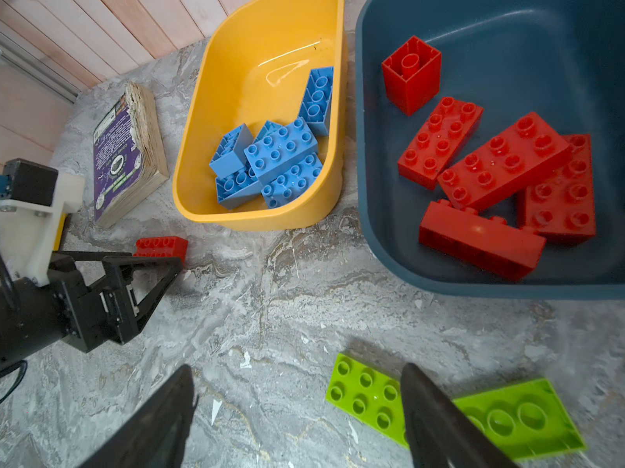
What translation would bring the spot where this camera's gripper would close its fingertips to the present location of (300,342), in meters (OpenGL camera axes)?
(-0.004, -0.038, -0.129)

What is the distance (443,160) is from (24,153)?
2.729ft

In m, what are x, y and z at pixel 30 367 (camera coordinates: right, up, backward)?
(-0.402, -0.179, -0.348)

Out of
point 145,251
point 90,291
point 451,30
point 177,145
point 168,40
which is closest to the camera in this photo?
point 90,291

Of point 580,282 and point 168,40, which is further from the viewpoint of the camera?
point 168,40

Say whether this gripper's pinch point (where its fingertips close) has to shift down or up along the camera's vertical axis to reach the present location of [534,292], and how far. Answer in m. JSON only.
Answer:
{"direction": "up", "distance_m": 0.024}

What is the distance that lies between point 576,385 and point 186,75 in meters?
0.547

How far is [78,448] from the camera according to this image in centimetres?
27.6

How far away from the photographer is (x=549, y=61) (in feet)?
0.701

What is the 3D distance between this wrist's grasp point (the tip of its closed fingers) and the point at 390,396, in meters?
0.109

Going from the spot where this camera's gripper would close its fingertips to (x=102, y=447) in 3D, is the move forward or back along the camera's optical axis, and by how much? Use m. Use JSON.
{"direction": "back", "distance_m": 0.035}

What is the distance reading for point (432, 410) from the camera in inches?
2.93

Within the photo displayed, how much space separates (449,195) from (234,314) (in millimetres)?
211

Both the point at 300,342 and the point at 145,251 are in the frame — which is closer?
the point at 300,342

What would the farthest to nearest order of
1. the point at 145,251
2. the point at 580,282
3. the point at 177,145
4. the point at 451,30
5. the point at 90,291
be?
the point at 177,145 → the point at 145,251 → the point at 451,30 → the point at 90,291 → the point at 580,282

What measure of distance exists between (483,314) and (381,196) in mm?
103

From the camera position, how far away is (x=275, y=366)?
0.738 ft

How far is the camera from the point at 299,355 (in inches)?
8.69

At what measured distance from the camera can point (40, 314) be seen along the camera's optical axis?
0.190 m

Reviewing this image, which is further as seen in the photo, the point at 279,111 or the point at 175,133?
the point at 175,133

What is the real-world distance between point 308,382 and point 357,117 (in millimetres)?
195

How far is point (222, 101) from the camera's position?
0.304 m

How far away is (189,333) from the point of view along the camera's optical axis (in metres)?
0.267

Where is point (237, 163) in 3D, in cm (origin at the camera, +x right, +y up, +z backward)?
(-7.6, 6.6, -25.6)

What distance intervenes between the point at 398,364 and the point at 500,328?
7.0cm

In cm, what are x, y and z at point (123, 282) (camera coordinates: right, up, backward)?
(-15.7, -3.7, -20.7)

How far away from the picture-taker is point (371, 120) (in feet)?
0.669
